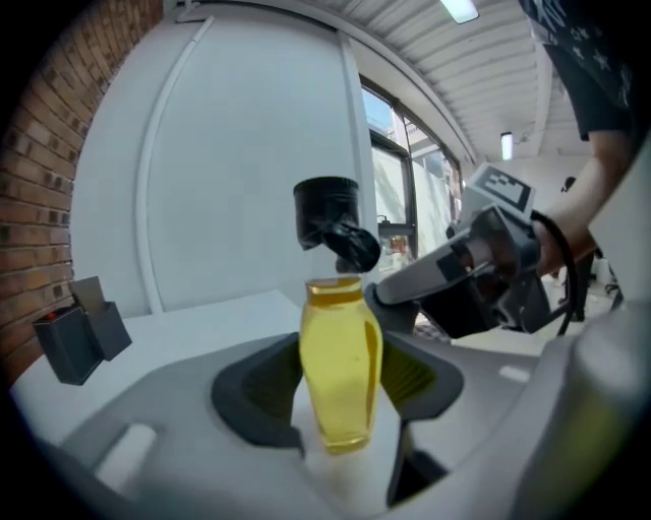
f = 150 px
The camera depth at point (429, 189) is 1725 millimeters.
By my estimate, point (391, 219) is 1296 millimeters from the camera.
Of point (195, 324) and point (392, 174), the one sitting further away is point (392, 174).
In camera coordinates, point (353, 188) has a depth of 88 millimeters.
The real-world distance between point (234, 288) and point (195, 324) is approximately 186 millimeters.
Measured from the camera, point (234, 288) is 462 millimeters away.
The depth of point (297, 375) is 94 millimeters.
Point (297, 375) and point (392, 174) are 1595 millimeters apart.
